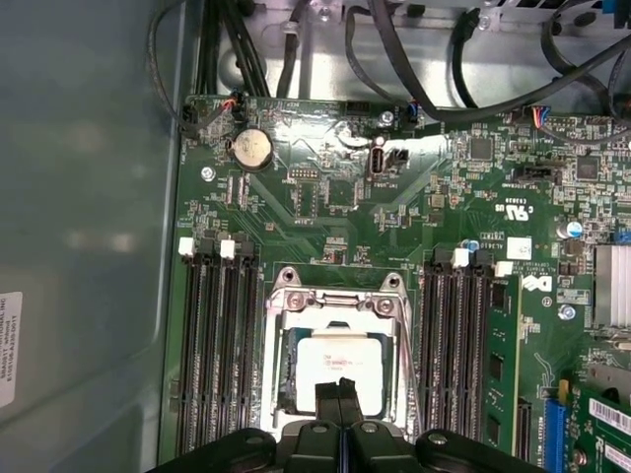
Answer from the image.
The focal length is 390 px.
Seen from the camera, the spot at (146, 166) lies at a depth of 179 mm.
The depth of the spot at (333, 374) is 195 mm.
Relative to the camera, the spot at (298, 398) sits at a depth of 195 mm.
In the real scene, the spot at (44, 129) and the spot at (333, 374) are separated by 157 mm, point to point.
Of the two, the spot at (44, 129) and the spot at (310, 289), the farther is the spot at (310, 289).
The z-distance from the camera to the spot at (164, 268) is 202 mm.
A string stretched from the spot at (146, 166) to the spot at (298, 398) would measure 134 mm.
